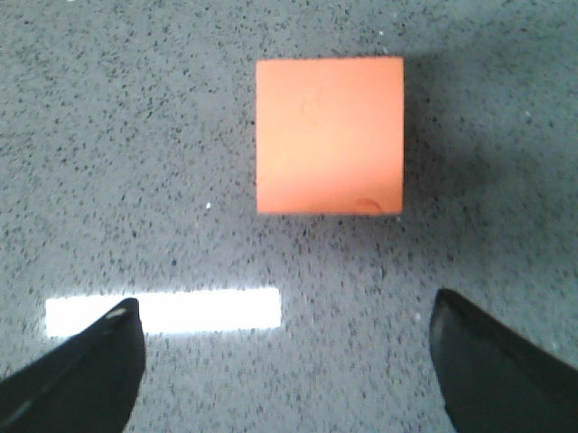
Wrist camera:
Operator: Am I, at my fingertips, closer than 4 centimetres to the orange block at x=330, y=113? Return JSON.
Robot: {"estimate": false}
